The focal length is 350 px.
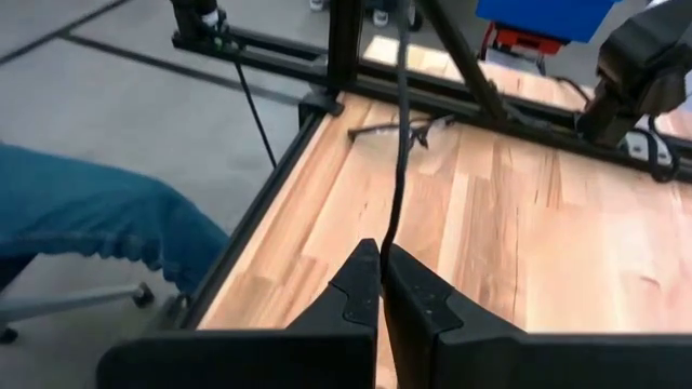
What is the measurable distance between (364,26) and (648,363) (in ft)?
7.839

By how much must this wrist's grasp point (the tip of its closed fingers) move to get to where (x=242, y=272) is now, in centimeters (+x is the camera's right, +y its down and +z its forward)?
(-10.8, 5.3, 21.7)

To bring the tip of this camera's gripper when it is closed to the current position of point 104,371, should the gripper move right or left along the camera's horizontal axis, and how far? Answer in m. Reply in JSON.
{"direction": "left", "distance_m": 0.035}

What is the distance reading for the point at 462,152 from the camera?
454 millimetres

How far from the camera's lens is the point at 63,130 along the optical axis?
1448mm

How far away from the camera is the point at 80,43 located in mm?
1841

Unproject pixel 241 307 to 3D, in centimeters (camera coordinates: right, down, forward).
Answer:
(-9.3, 9.7, 30.6)

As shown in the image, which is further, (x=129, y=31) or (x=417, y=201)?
(x=129, y=31)

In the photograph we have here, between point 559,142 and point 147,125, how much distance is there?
156.3cm

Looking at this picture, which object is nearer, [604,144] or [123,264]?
[604,144]

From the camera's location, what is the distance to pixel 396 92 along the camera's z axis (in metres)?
0.495

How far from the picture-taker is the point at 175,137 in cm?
146.9

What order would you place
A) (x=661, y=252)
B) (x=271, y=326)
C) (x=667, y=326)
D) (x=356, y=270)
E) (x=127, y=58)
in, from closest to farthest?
(x=356, y=270) < (x=271, y=326) < (x=667, y=326) < (x=661, y=252) < (x=127, y=58)

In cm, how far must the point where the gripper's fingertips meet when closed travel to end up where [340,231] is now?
25.5

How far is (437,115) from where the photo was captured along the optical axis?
1.599 ft

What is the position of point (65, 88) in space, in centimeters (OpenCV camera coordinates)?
(-131.2, -50.6, 161.1)

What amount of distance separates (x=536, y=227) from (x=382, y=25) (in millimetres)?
2110

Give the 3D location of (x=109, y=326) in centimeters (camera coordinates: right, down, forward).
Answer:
(-67.3, 36.9, 98.1)

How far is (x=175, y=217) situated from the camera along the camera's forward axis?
23.71 inches

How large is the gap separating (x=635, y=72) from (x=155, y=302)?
3.900 ft

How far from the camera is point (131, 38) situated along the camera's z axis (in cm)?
190.8

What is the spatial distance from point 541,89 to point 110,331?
119.6 cm

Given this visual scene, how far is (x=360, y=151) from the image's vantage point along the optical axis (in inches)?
17.24

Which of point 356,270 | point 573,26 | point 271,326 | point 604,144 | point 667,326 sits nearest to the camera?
point 356,270

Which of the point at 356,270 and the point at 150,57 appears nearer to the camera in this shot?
the point at 356,270

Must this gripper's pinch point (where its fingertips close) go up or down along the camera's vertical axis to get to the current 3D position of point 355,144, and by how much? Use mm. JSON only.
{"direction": "up", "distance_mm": 85}

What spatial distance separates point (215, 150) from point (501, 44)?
1577 mm
